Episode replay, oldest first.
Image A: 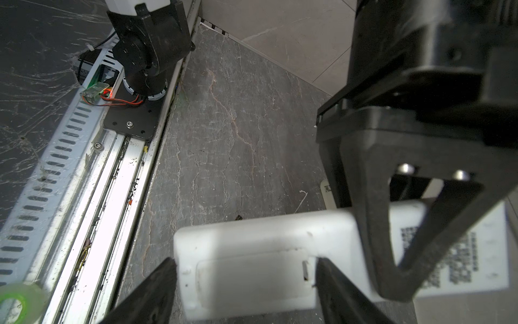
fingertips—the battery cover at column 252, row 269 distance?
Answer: 0.2 in
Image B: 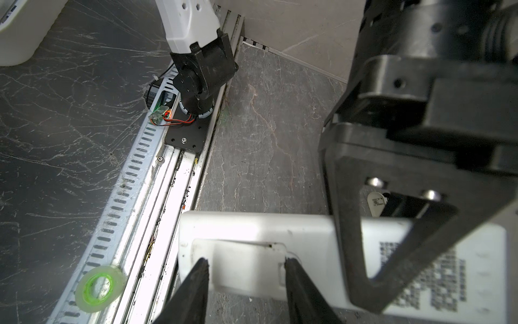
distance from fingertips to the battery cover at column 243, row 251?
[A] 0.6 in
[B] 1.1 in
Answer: [A]
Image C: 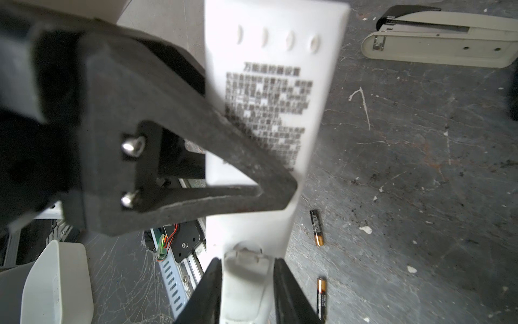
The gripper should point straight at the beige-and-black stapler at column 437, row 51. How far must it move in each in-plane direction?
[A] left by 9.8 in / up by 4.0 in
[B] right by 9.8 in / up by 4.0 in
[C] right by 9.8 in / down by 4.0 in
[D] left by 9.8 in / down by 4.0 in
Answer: [B]
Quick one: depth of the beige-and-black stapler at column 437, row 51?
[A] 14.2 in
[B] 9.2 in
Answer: [B]
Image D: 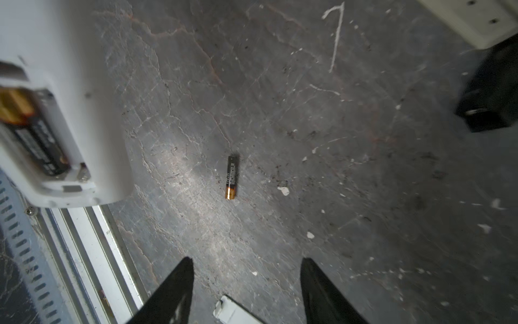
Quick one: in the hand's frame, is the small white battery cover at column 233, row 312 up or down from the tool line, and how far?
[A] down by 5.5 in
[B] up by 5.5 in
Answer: [A]
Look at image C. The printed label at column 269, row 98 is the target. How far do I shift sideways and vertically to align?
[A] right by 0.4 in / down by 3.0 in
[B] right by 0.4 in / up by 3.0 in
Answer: [B]
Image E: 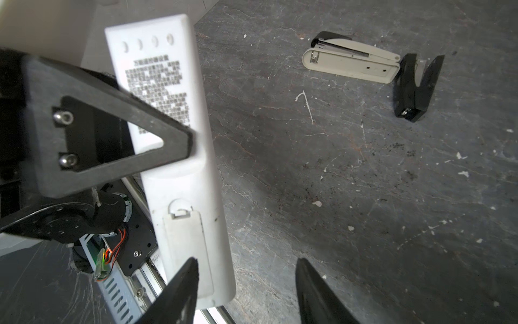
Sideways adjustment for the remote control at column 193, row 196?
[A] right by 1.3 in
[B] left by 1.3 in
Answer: [B]
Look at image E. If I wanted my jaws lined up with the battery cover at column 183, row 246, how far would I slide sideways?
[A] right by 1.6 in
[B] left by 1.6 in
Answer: [B]
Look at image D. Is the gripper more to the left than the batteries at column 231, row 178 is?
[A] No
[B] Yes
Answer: [A]
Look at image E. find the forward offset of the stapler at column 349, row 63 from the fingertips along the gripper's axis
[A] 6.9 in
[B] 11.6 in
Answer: [B]
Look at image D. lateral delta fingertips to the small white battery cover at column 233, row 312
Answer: left by 0.6 in
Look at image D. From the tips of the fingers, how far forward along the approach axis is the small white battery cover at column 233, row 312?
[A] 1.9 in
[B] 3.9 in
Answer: [A]
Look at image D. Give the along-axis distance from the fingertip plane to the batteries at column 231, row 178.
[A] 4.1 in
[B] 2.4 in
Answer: [A]
